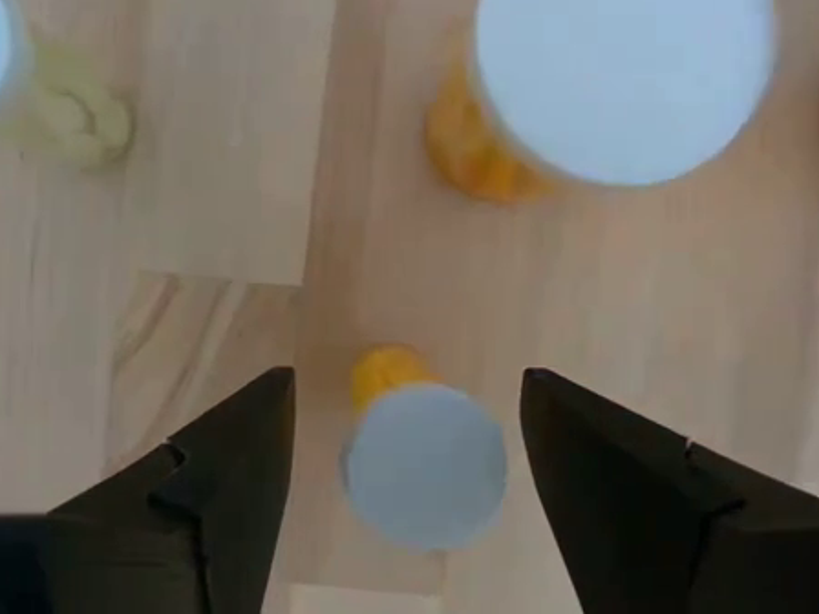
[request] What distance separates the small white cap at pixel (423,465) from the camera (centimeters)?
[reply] approximately 9.4 centimeters
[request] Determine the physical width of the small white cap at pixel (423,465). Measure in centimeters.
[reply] approximately 2.6 centimeters
